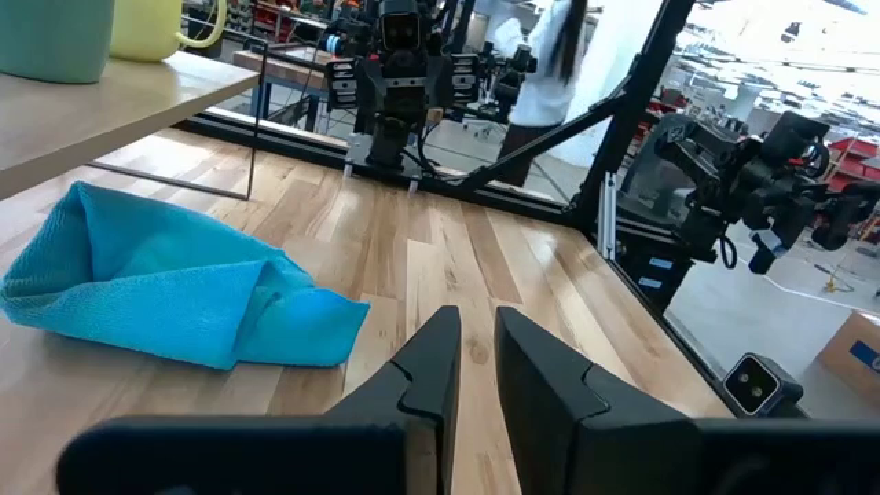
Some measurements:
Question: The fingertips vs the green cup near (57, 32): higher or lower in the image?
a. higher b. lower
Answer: b

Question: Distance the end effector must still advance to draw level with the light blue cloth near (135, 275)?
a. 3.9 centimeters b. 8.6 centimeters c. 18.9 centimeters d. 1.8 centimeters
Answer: c

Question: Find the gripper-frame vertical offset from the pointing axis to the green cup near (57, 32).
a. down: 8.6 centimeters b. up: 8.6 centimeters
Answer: b

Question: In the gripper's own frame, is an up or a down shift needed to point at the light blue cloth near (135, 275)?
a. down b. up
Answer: a

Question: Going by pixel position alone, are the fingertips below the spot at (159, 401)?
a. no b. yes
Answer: a

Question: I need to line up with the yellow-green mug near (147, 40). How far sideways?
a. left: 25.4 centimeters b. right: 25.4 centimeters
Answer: a

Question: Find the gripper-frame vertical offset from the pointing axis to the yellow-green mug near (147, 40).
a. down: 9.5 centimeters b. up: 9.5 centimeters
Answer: b

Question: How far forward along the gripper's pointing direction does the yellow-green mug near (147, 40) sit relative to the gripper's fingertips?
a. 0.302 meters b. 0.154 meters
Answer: a

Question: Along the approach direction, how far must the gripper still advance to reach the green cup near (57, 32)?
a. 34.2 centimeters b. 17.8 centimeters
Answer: b

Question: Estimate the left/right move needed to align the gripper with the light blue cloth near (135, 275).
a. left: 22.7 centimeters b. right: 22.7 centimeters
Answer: a

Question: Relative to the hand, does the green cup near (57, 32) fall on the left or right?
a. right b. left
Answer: b

